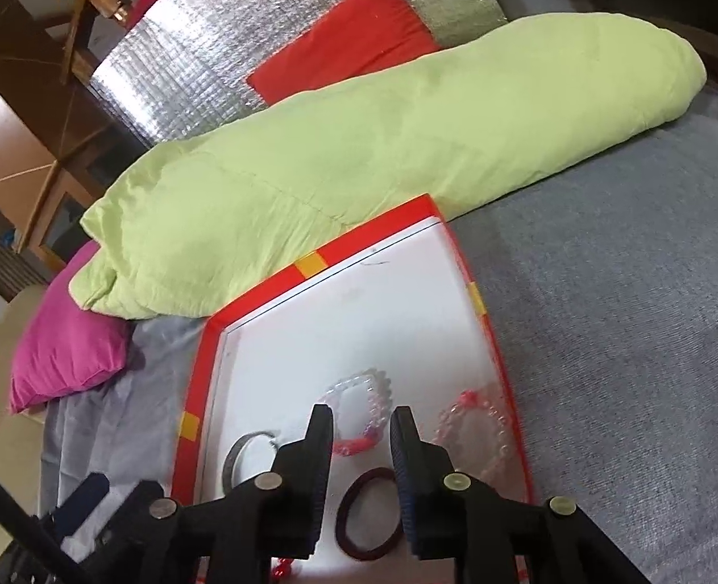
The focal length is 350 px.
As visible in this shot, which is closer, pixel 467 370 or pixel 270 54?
pixel 467 370

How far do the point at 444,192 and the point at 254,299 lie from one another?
210 mm

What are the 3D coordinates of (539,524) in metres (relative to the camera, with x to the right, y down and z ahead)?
(0.044, 0.054, 0.062)

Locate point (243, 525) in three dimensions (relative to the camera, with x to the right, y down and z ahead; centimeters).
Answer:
(-2.5, 4.9, 5.9)

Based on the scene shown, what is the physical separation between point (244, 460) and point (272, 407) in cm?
4.9

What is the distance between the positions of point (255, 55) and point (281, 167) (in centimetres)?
63.4

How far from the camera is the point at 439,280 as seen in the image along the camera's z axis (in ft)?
0.804

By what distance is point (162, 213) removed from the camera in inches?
13.76

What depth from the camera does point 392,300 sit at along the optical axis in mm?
258

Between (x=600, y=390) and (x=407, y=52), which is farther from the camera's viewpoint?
(x=407, y=52)

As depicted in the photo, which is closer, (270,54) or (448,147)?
(448,147)

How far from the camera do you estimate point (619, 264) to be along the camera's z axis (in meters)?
0.174

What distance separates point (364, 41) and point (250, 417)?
2.390 feet

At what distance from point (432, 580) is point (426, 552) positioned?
3.71 inches

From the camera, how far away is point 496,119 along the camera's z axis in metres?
0.238

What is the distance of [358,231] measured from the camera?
0.299m

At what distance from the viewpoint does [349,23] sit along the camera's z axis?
59.4 centimetres

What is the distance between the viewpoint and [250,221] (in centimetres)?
32.9

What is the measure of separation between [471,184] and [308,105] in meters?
0.183

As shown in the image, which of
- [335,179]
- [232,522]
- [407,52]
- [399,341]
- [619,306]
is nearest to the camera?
[232,522]

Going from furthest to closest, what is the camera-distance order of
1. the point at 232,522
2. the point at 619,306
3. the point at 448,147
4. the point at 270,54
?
the point at 270,54, the point at 448,147, the point at 619,306, the point at 232,522

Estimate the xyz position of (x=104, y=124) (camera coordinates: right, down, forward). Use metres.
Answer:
(-0.746, -0.520, 0.743)

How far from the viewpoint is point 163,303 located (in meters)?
0.378
